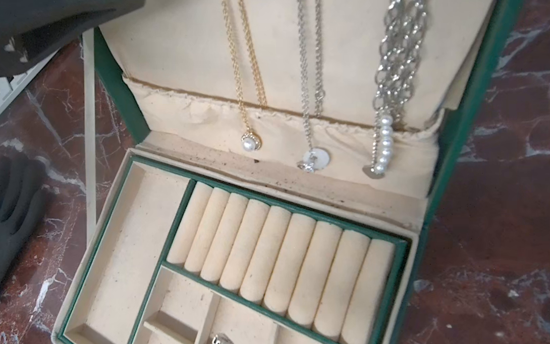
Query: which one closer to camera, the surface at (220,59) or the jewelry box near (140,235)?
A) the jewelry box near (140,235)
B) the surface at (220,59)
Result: B) the surface at (220,59)
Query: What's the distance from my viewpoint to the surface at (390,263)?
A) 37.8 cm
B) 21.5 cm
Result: B) 21.5 cm
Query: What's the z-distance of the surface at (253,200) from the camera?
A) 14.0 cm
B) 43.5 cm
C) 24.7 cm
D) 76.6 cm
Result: C) 24.7 cm
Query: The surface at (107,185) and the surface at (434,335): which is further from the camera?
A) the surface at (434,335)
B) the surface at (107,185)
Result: B) the surface at (107,185)
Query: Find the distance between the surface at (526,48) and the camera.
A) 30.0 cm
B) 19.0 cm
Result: A) 30.0 cm
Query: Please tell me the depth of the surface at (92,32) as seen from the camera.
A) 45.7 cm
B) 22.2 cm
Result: B) 22.2 cm
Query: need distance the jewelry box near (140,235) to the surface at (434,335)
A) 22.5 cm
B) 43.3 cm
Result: A) 22.5 cm
